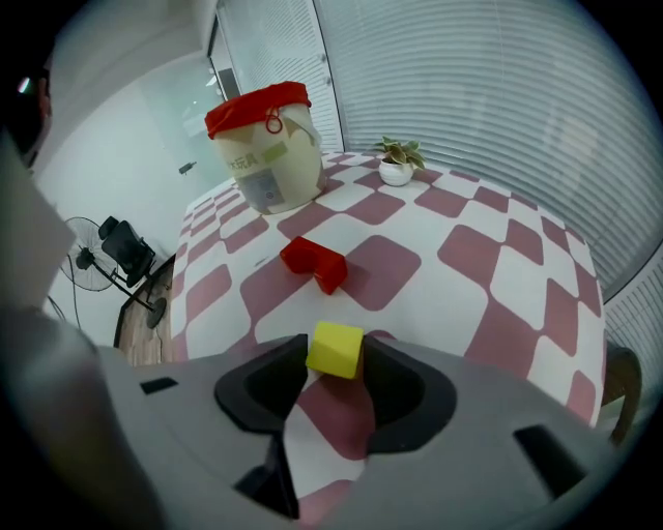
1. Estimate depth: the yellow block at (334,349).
8.7cm
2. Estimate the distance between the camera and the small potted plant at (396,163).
22.7cm
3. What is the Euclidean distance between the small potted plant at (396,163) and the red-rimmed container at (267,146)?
20.5cm
